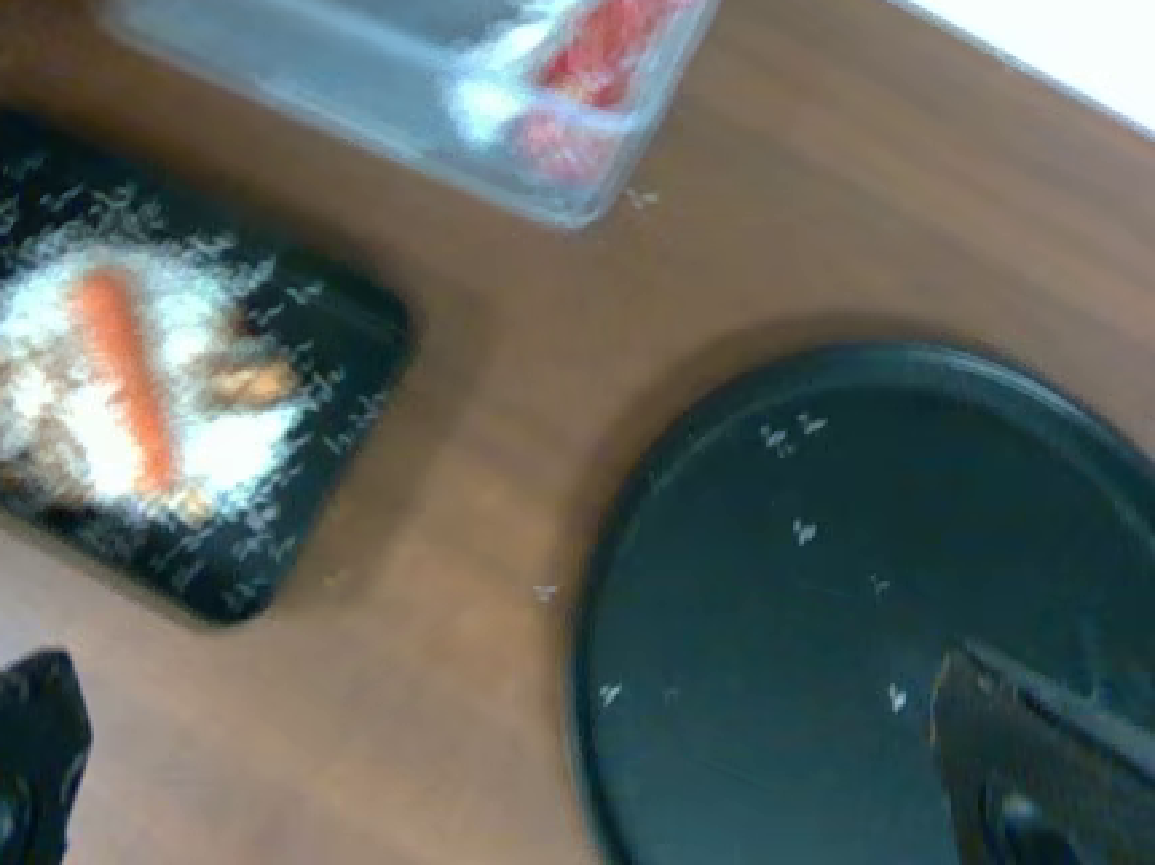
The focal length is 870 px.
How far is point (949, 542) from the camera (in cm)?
46.6
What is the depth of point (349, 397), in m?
0.462
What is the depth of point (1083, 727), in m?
0.072
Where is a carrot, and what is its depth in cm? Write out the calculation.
Location: (103, 293)
Opposite edges: (95, 268), (151, 494)
Size in pixels = sqrt((151 - 95)^2 + (494 - 268)^2) = 233 px
Real size ≈ 11.9 cm
Depth = focal length * real size / size in pixels = 870 * 11.9 / 233 = 44.4 cm
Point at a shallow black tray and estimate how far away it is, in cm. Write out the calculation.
Location: (20, 180)
Opposite edges: (11, 507), (186, 191)
Size in pixels = sqrt((186 - 11)^2 + (507 - 191)^2) = 361 px
Real size ≈ 18.9 cm
Depth = focal length * real size / size in pixels = 870 * 18.9 / 361 = 45.5 cm
